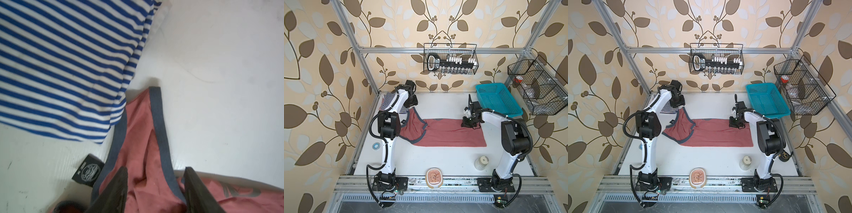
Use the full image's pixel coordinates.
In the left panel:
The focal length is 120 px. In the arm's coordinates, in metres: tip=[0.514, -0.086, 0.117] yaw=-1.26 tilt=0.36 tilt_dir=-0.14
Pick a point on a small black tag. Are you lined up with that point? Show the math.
Small black tag: at (87, 170)
Spot straight below the gripper: (145, 132)
Offset right in the image: about -0.092 m
Offset up in the image: about -0.057 m
Image right, in the arm's axes = (cos(yaw), sin(yaw)) = (cos(-1.26), sin(-1.26)) = (0.306, -0.952)
Image up, in the arm's axes = (-sin(yaw), cos(yaw)) = (0.952, 0.306)
Move = offset right * image right + offset up * image up = -0.092 * (0.306, -0.952) + (-0.057) * (0.952, 0.306) = (-0.082, 0.070) m
Target = tip + move = (0.514, -0.086) + (-0.082, 0.070) = (0.432, -0.016) m
Distance to move = sqrt((-0.082)^2 + 0.070^2) = 0.108 m
Lined up (within 0.02 m)? 0.108 >= 0.02, so no
